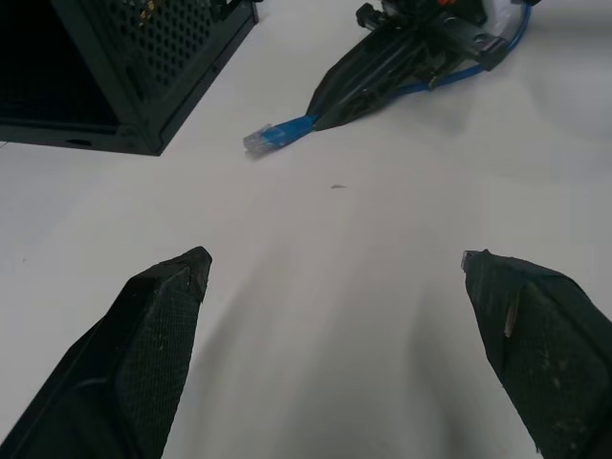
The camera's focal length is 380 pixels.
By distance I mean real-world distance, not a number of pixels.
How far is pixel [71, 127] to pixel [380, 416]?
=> 23.6 cm.
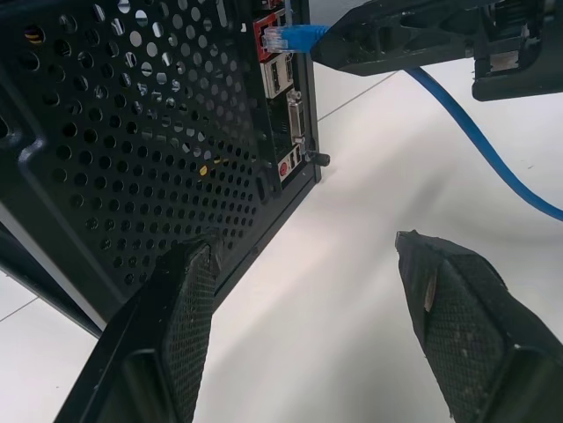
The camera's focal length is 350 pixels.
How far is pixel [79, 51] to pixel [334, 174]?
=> 21.6 cm.
